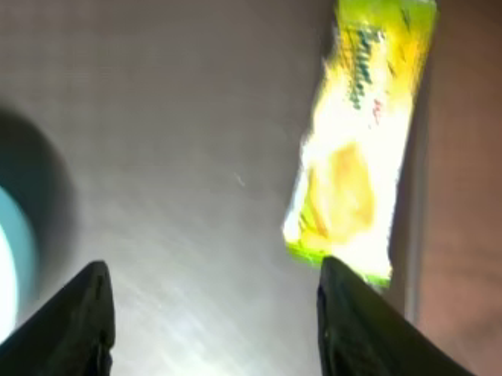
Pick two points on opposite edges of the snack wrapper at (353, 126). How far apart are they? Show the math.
Actual size ≈ 4.3 cm
Edge pixels: (313, 120), (407, 136)
Size in pixels = √((407 − 313)² + (136 − 120)²) = 95 px
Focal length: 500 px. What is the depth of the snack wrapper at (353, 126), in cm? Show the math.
Depth = focal length × actual size ÷ size in pixels = 500 × 4.3 ÷ 95 = 22.6 cm
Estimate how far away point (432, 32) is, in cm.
23.7
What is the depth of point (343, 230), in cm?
23.1
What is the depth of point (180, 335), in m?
0.255
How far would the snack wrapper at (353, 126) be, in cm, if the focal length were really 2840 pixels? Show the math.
Depth = focal length × actual size ÷ size in pixels = 2840 × 4.3 ÷ 95 = 128.5 cm
